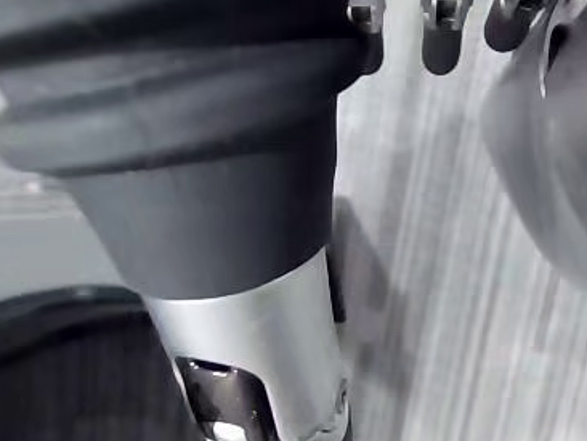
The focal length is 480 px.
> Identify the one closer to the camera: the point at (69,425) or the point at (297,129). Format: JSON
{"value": "point at (297,129)"}
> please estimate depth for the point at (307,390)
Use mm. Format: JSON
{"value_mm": 80}
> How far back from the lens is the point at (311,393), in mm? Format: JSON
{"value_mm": 81}
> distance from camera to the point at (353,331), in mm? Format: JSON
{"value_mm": 641}
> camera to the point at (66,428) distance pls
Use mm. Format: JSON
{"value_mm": 322}
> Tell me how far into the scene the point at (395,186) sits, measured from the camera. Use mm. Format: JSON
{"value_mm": 588}
